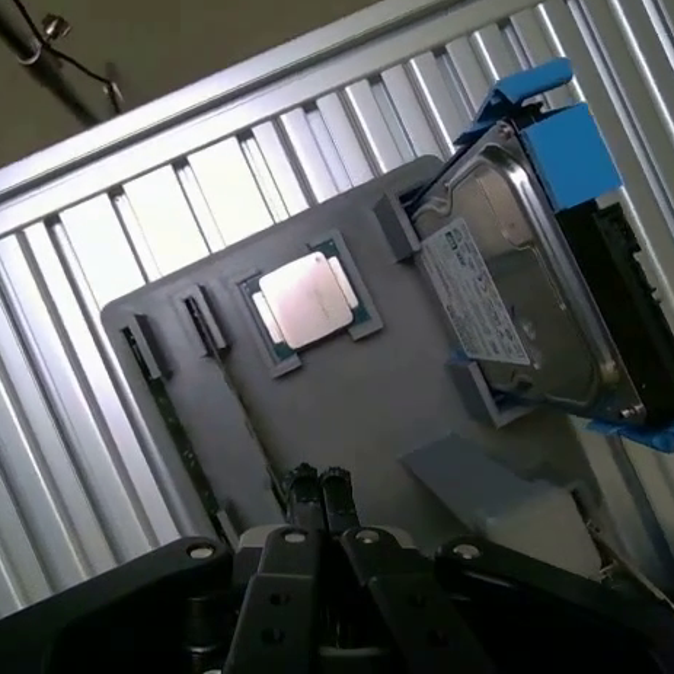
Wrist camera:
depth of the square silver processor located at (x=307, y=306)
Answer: Approximately 30cm.
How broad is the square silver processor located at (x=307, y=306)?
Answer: Roughly 5cm.
